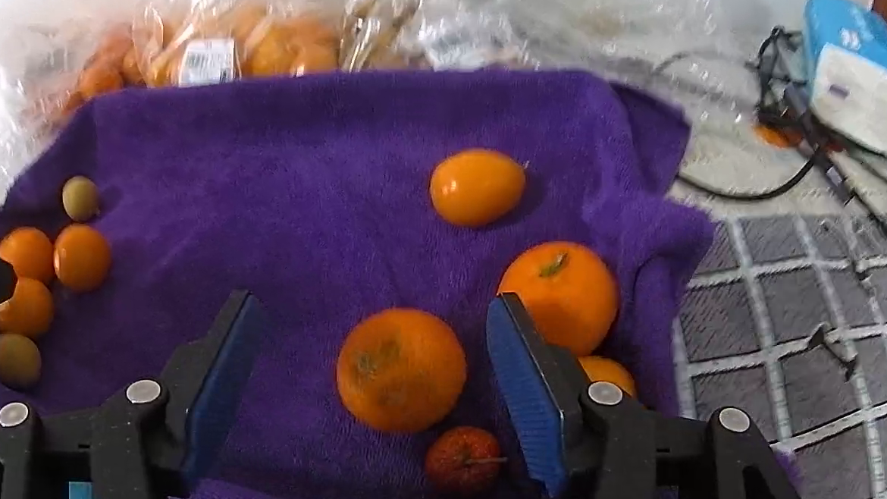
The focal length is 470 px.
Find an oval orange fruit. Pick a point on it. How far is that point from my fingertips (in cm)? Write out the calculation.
Where the fingertips would meet: at (378, 309), depth ≈ 12.9 cm
Oval orange fruit: at (477, 186), depth ≈ 18.5 cm
Forward = object depth - fingertip depth = 18.5 - 12.9 = 5.6 cm
Right of the fingertips ≈ 4.0 cm
Down from the fingertips ≈ -3.4 cm
Total distance = sqrt(forward^2 + right^2 + down^2) = sqrt(5.6^2 + 4.0^2 + (-3.4)^2) = 7.7 cm
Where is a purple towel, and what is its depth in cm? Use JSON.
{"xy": [335, 159], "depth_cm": 24.3}
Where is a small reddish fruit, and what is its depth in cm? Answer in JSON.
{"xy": [464, 459], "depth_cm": 11.6}
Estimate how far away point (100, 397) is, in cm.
16.1
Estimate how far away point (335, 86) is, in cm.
24.5
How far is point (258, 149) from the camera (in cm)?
26.0
